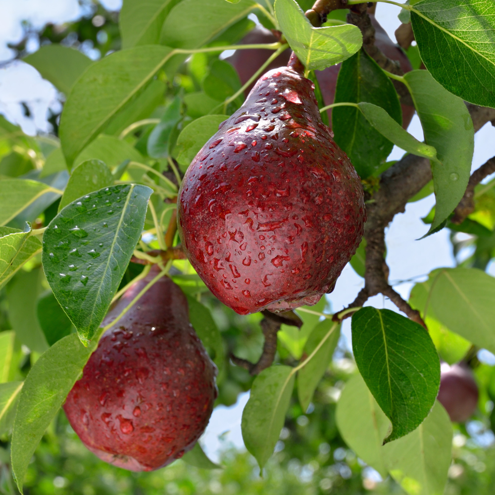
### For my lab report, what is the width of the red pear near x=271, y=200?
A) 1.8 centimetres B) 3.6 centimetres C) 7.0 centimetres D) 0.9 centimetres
C) 7.0 centimetres

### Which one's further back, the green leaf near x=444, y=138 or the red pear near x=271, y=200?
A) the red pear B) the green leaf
B) the green leaf

